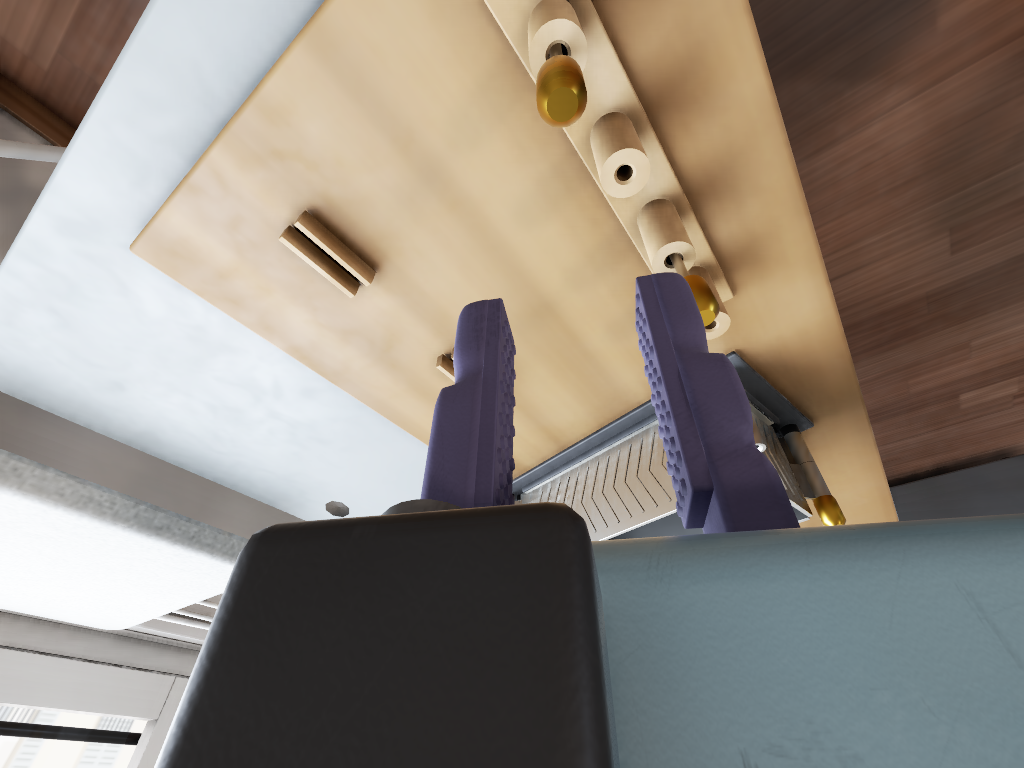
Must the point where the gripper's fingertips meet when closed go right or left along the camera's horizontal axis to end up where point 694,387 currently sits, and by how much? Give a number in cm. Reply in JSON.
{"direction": "right", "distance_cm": 3.3}

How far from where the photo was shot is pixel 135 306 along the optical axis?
0.926ft

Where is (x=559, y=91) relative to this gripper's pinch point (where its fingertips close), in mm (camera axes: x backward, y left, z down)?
(4, -12, -56)

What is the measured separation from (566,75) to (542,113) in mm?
10

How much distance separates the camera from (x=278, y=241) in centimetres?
23.4

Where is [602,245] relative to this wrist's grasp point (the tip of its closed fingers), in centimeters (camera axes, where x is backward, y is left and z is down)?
(-11.6, -4.6, -5.4)

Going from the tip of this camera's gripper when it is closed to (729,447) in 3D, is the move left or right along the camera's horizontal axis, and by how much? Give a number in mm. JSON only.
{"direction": "right", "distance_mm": 36}

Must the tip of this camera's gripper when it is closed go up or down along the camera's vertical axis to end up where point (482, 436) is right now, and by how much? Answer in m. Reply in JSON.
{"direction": "down", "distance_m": 0.026}

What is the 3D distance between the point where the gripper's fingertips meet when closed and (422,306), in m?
0.158

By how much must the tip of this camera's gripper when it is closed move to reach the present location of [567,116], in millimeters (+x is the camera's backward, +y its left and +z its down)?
(-1, -14, -53)

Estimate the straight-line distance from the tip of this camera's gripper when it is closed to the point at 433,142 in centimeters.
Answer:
12.4

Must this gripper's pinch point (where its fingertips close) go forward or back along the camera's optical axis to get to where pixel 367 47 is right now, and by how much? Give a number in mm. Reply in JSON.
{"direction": "forward", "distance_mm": 55}

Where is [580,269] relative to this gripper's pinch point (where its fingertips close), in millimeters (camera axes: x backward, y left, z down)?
(-127, -37, -45)

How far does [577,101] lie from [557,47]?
44 mm

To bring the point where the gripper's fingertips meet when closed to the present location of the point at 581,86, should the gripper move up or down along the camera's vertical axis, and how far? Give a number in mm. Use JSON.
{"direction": "up", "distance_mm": 58}

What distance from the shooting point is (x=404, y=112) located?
0.622 feet

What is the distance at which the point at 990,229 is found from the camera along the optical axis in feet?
3.661

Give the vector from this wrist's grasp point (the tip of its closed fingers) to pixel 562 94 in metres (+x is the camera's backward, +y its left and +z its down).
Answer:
(0.003, -0.013, -0.056)

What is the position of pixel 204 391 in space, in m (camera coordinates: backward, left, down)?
(-0.341, 0.228, 0.006)
